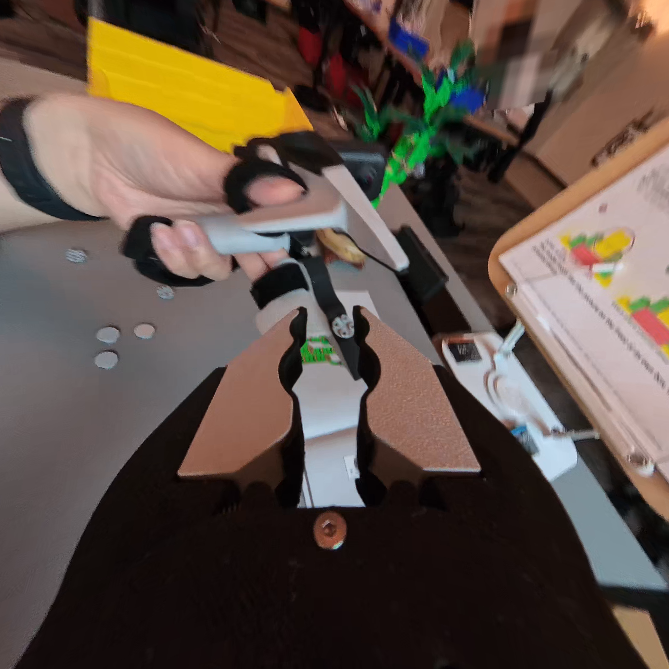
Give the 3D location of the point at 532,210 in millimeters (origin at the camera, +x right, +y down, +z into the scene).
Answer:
(2772, -1732, 3935)

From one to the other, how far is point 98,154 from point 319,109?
11.074ft

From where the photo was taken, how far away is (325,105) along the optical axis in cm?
275.9

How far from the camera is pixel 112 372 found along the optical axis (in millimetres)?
250

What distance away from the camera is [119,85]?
0.423 metres

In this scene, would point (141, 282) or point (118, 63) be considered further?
point (118, 63)

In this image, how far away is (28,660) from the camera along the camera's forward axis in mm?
40

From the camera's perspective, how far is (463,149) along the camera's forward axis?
11.88 inches

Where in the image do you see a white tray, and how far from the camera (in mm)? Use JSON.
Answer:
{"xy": [507, 398], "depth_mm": 422}

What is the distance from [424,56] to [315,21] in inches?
76.42

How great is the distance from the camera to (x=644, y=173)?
0.916 ft

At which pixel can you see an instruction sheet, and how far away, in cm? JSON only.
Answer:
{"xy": [597, 307], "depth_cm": 28.7}

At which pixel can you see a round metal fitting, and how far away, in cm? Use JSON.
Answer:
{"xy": [342, 325], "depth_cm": 19.1}

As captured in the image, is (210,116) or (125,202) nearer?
(125,202)

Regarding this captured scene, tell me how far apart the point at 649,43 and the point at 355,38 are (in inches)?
218.76

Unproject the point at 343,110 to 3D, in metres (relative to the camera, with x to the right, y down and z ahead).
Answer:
(0.093, -2.357, 2.950)

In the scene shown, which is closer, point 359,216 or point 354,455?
point 359,216

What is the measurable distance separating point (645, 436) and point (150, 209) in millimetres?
428

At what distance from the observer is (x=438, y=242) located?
7.475 feet

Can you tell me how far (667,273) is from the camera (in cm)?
26.0
